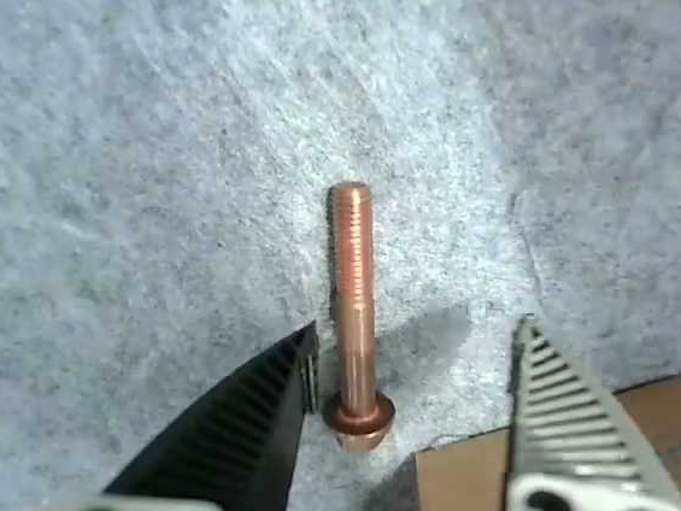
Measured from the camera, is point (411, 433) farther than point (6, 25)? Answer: Yes.
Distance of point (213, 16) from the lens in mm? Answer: 119 millimetres.
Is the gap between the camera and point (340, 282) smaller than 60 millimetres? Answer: No.
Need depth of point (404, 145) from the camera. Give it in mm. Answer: 129 millimetres.
